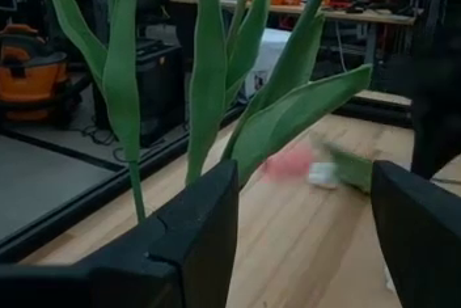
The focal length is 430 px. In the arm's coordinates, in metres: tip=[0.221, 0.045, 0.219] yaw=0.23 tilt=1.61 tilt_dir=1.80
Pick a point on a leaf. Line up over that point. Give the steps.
Leaf: pixel (207, 106)
Where the gripper would land: below the picture
Error right in the picture ≈ -0.037 m
Error up in the picture ≈ 0.078 m
Picture right, in the arm's axes = (cos(yaw), sin(yaw)) = (cos(0.23), sin(0.23)) = (0.974, 0.228)
Picture up, in the arm's axes = (-sin(yaw), cos(yaw)) = (-0.228, 0.974)
Move = error right * picture right + error up * picture up = -0.037 * (0.974, 0.228) + 0.078 * (-0.228, 0.974) = (-0.054, 0.068) m
Target = tip + move = (0.221, 0.045) + (-0.054, 0.068) = (0.167, 0.113) m
Distance to move = sqrt((-0.054)^2 + 0.068^2) = 0.087 m
Lined up before moving (within 0.02 m)? 0.087 >= 0.02, so no
